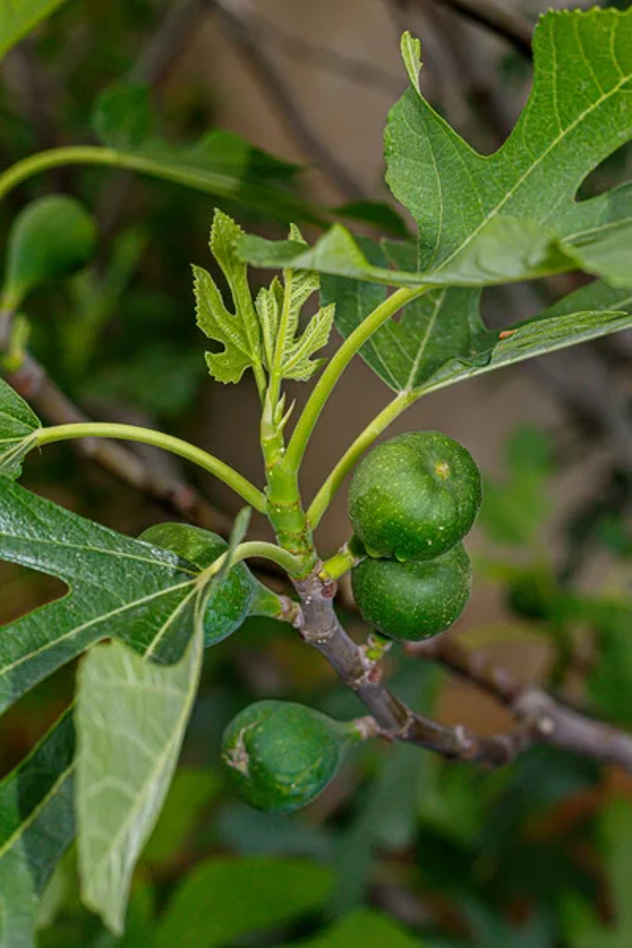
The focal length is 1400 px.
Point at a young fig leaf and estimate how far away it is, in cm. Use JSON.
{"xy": [220, 316], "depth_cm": 39.1}
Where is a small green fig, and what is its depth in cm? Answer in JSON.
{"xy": [283, 754], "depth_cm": 43.5}
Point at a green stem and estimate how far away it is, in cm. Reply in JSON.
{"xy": [157, 443], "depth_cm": 39.2}
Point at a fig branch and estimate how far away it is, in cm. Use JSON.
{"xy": [379, 694], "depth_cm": 44.2}
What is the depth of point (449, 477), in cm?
40.6
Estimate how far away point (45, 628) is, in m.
0.391
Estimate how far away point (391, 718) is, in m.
0.448
